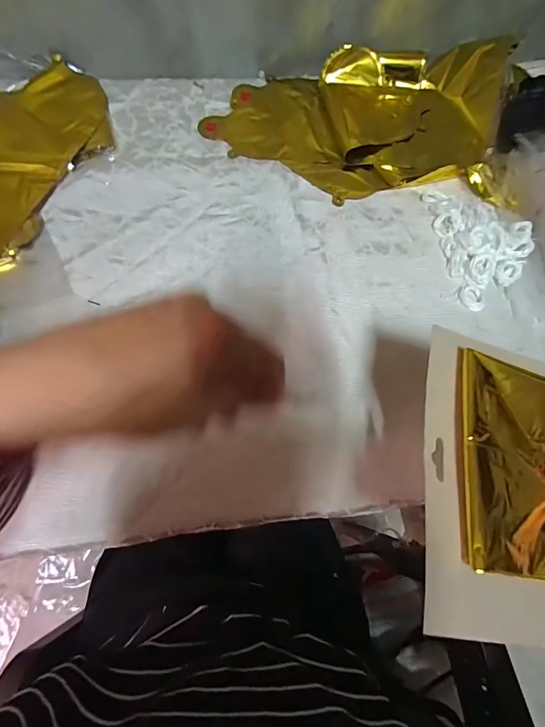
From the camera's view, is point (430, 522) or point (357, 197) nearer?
point (430, 522)

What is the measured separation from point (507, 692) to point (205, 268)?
0.571 metres

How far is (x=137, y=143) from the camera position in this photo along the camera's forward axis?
0.480 meters

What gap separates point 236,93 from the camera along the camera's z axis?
20.01 inches

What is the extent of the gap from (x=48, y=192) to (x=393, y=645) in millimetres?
745

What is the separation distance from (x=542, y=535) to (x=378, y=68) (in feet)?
1.994

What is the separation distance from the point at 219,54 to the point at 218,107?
0.070 m

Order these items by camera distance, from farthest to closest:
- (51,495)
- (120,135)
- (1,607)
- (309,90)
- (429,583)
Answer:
1. (1,607)
2. (309,90)
3. (120,135)
4. (51,495)
5. (429,583)

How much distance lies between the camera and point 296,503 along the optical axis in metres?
0.330

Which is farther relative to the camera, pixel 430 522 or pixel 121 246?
pixel 121 246

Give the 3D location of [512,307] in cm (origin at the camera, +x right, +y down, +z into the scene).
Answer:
(28.6, -6.7, 43.0)

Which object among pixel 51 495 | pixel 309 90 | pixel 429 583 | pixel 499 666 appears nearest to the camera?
pixel 429 583

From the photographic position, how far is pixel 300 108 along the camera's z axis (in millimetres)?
513

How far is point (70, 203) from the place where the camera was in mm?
441

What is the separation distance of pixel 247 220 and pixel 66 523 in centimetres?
37.7

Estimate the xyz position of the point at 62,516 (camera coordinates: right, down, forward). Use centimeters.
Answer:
(-18.2, 13.3, 31.3)

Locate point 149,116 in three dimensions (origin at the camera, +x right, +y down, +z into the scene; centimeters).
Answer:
(-16.9, -34.0, 49.7)

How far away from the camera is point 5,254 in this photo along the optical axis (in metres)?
0.399

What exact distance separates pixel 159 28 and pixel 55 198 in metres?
0.261

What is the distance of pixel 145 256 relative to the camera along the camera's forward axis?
0.424 meters

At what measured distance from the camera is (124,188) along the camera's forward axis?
45.7 cm

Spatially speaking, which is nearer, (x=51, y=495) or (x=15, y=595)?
(x=51, y=495)

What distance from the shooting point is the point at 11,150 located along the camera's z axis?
1.437ft
